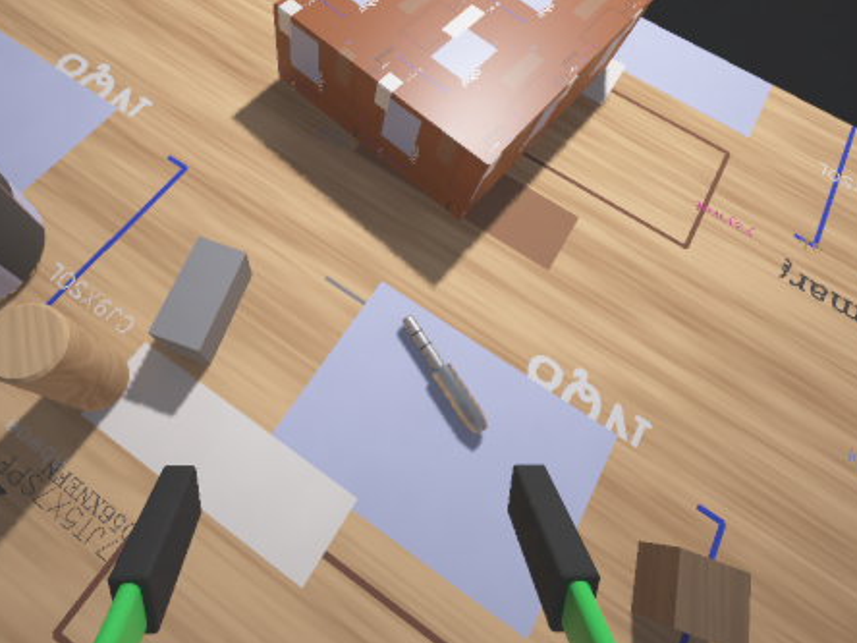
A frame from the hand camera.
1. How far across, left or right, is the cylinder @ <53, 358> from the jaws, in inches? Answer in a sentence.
The left/right gap between the gripper fingers and the cylinder @ <53, 358> measures 4.0 inches left.
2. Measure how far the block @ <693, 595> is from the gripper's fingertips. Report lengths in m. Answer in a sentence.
The separation between the fingertips and the block @ <693, 595> measures 0.154 metres.
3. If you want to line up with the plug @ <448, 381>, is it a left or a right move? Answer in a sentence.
Horizontally, the plug @ <448, 381> is offset from the gripper to the right.
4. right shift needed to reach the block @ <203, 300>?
No
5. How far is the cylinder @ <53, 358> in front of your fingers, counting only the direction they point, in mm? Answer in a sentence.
The forward offset of the cylinder @ <53, 358> from the gripper's fingertips along the approach axis is 40 millimetres.
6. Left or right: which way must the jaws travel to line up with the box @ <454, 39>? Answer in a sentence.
To reach the box @ <454, 39>, the hand has to go right.
